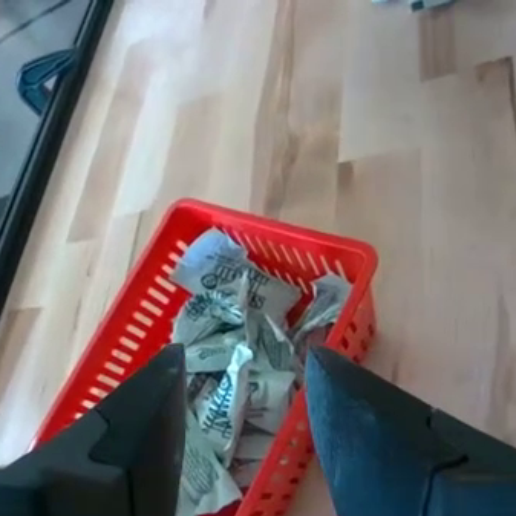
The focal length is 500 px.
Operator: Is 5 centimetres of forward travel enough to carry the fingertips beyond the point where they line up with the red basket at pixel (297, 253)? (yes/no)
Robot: no
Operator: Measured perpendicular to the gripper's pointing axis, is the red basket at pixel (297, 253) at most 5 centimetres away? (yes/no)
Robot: yes
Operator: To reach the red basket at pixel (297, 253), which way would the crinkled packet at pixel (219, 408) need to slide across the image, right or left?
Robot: right
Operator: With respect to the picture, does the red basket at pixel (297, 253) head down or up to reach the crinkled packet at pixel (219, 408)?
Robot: down
